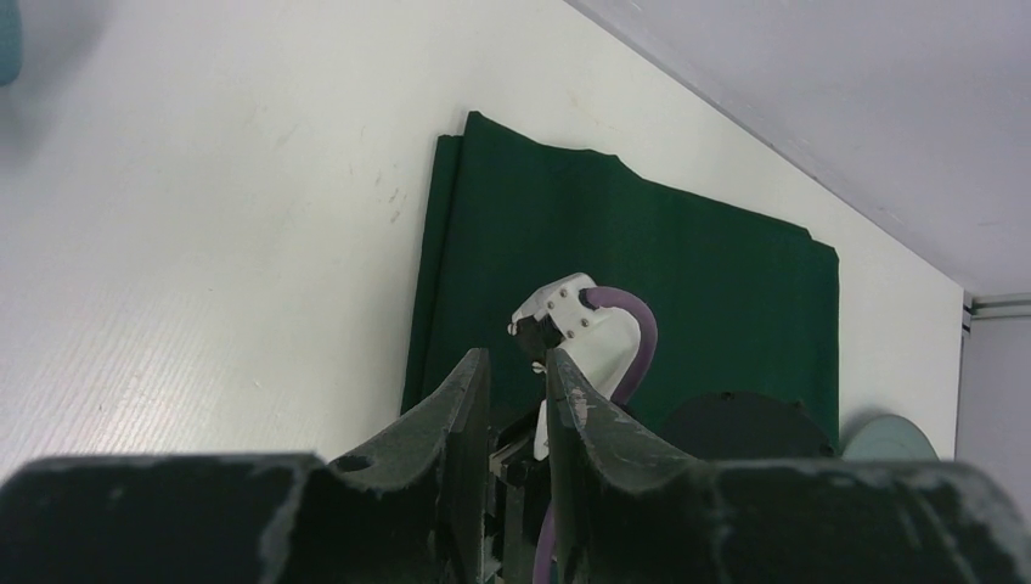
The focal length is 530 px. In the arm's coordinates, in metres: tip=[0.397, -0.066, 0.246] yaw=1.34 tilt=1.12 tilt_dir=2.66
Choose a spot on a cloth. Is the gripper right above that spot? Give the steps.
Cloth: at (542, 212)
Spot straight below the gripper: (364, 375)
Error right in the image ≈ 0.135 m
Error up in the image ≈ 0.132 m
Image right, in the arm's axes = (cos(yaw), sin(yaw)) = (cos(1.34), sin(1.34)) = (0.229, 0.973)
Image up, in the arm's axes = (-sin(yaw), cos(yaw)) = (-0.973, 0.229)
Move = error right · image right + error up · image up = 0.135 · (0.229, 0.973) + 0.132 · (-0.973, 0.229) = (-0.098, 0.162) m
Target = tip + move = (0.397, -0.066) + (-0.098, 0.162) = (0.299, 0.096) m
Length of the move = √((-0.098)² + 0.162²) = 0.189 m
Lined up (within 0.02 m)? 0.189 ≥ 0.02, so no
